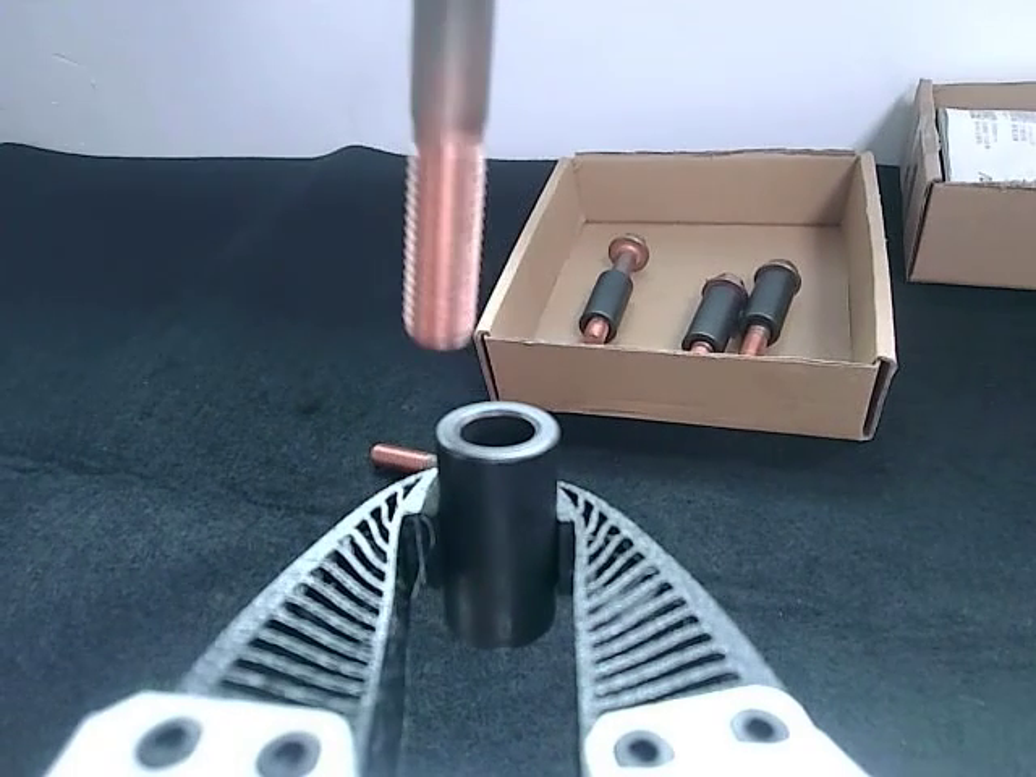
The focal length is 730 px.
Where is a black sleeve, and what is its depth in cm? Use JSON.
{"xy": [497, 526], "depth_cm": 11.4}
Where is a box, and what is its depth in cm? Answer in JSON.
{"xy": [680, 381], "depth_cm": 27.6}
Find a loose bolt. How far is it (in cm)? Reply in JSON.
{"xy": [402, 457], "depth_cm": 30.0}
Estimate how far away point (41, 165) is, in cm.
61.8
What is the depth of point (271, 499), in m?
0.304
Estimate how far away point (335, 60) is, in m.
0.482
